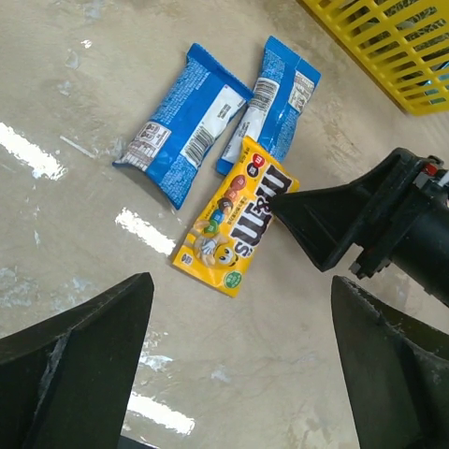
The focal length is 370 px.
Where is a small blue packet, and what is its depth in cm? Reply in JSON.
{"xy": [170, 147], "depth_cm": 27.2}
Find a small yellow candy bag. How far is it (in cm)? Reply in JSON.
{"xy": [215, 253], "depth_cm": 29.7}
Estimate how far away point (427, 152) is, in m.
0.475
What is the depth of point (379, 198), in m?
0.237
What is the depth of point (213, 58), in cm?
29.9
